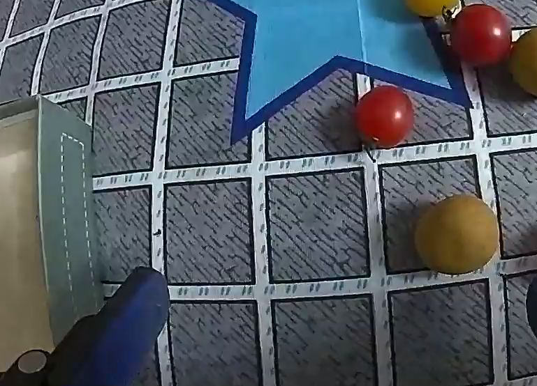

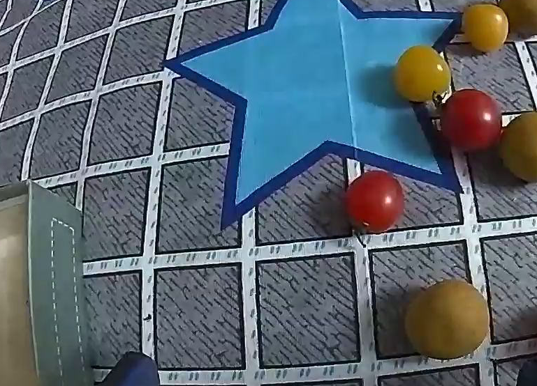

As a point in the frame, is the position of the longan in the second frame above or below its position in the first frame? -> Below.
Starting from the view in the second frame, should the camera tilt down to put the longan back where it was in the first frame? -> Yes.
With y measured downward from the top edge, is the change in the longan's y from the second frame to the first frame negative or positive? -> Negative.
